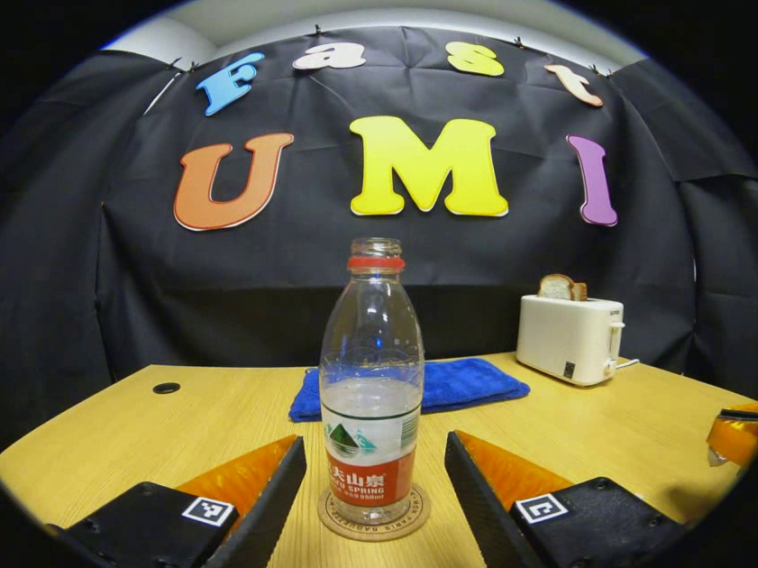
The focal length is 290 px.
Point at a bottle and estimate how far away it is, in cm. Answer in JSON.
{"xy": [370, 380], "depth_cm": 13.1}
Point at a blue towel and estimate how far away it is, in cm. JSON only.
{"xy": [467, 382], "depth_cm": 38.3}
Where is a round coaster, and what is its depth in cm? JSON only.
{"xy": [359, 531], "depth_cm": 13.8}
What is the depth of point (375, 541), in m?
0.132
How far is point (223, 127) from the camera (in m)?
0.487
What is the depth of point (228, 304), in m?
0.512
